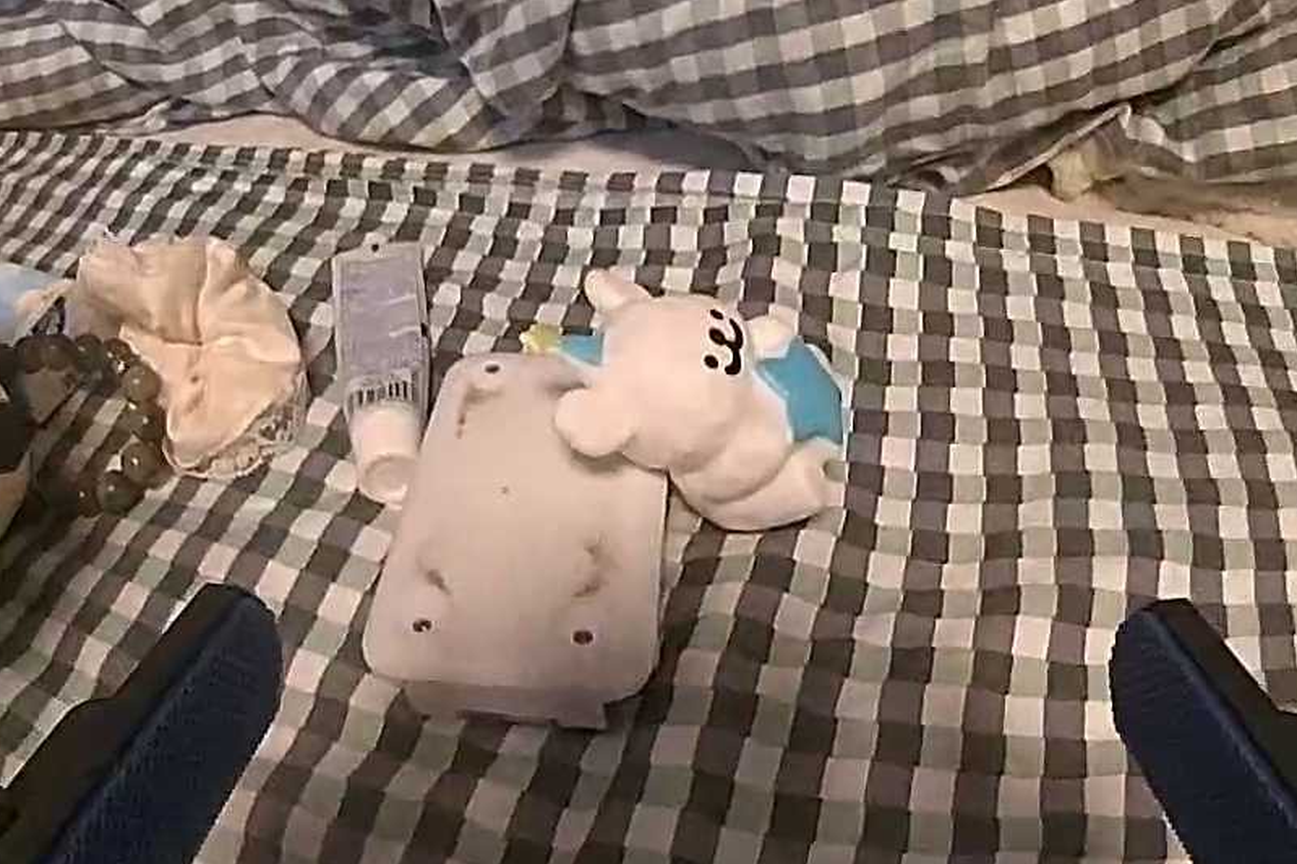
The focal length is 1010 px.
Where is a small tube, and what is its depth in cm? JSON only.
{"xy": [380, 386], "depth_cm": 27.4}
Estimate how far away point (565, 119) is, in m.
0.386
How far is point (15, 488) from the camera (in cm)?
22.7
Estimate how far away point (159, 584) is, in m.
0.228
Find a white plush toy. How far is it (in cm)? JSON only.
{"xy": [722, 401], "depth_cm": 22.2}
